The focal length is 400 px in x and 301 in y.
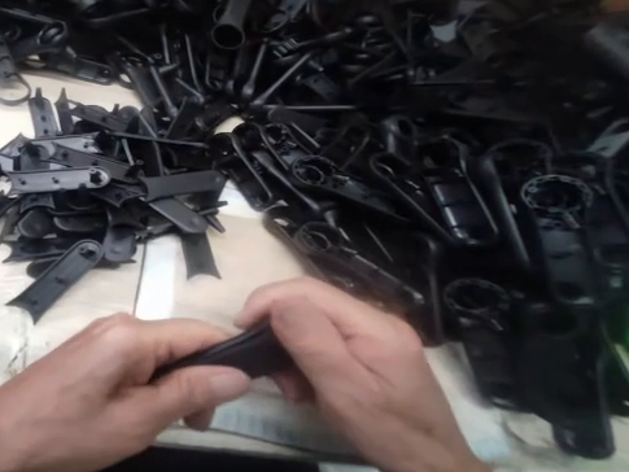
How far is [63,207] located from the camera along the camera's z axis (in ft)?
0.73

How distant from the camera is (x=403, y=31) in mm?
476

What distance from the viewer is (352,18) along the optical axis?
0.46 meters

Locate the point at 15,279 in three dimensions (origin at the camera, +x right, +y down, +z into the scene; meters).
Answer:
(-0.170, 0.039, 0.203)

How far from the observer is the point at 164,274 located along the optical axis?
10.20 inches

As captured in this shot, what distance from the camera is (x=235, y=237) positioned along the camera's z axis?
308 mm

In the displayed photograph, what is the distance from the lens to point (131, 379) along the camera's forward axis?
15.6 centimetres

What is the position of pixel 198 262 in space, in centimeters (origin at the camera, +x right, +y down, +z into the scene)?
(-7.5, 2.6, 27.5)

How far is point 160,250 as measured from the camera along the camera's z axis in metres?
0.27

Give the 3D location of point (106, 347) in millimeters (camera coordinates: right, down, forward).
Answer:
(-77, 60, 148)

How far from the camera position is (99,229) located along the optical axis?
0.23 meters

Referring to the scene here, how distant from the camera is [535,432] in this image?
33.5 centimetres
